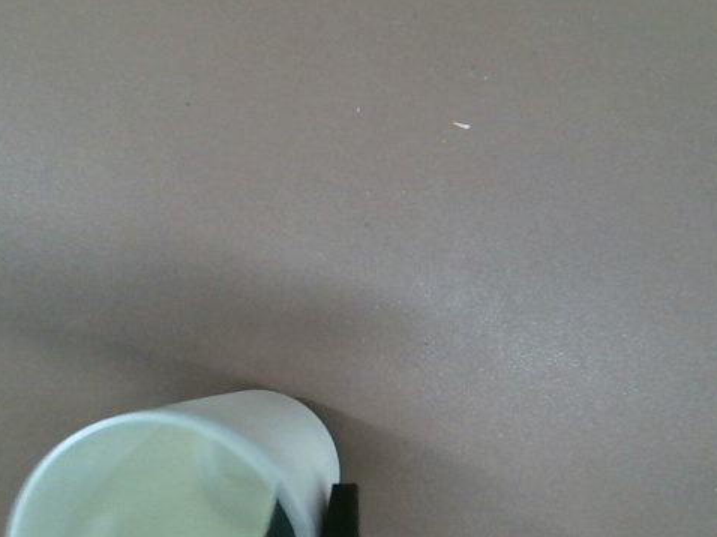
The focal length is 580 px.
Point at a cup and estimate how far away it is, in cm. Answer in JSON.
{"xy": [177, 482], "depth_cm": 19.5}
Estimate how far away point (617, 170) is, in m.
0.22
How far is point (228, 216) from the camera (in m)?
0.22
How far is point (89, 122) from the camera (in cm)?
22.2
